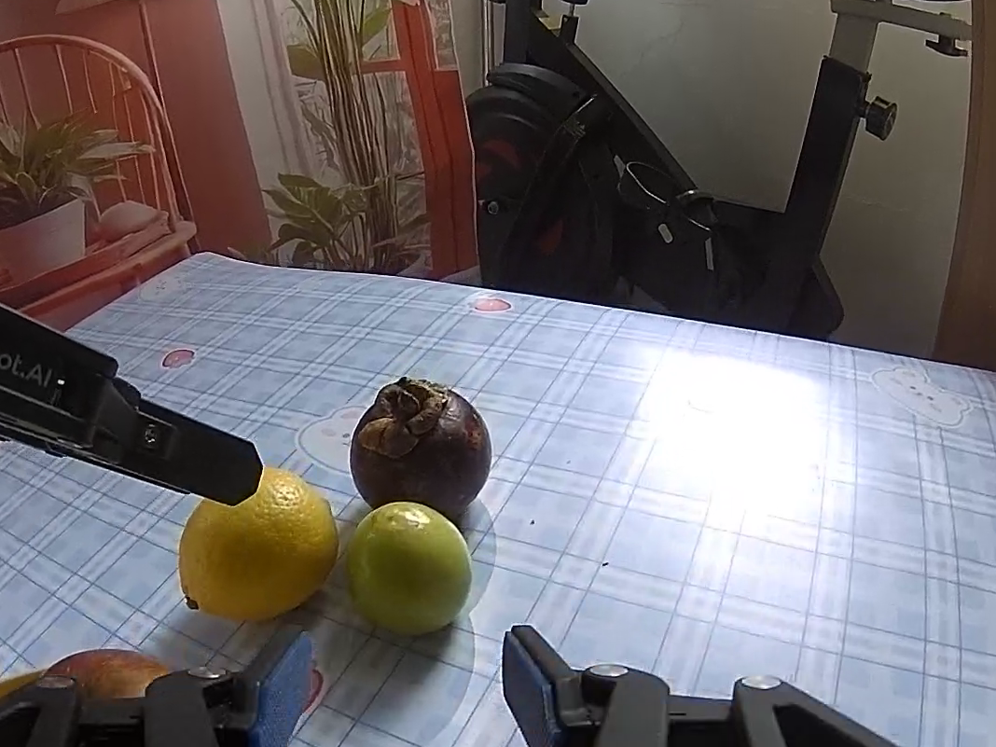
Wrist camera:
Question: If x runs from the photo's left edge rightward, is the red apple's x minus the dark mangosteen's x positive?
Answer: No

Question: Suppose the yellow lemon is dragged straight away from the dark mangosteen. Which way does it move in the camera's view, right or left?
Answer: Left

Question: In a photo editor, should I drag the green round fruit seen at [409, 568] left or right to bring it horizontally closer to the yellow lemon?
Answer: Left

Question: Which border of the image, right or left, is farther from the red apple?
Answer: Right

